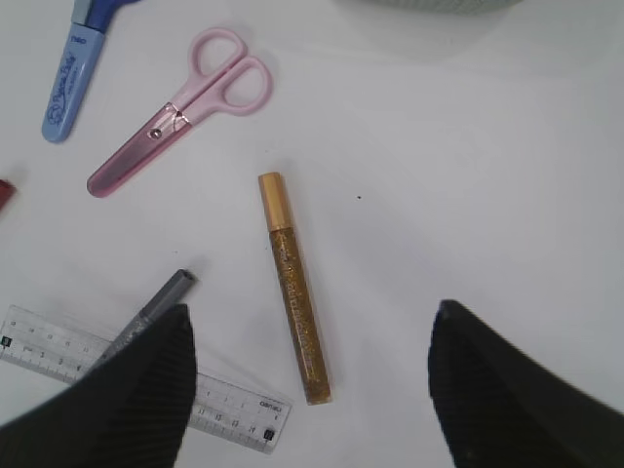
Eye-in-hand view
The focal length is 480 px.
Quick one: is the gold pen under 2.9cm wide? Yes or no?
yes
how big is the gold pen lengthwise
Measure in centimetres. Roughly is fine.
13cm
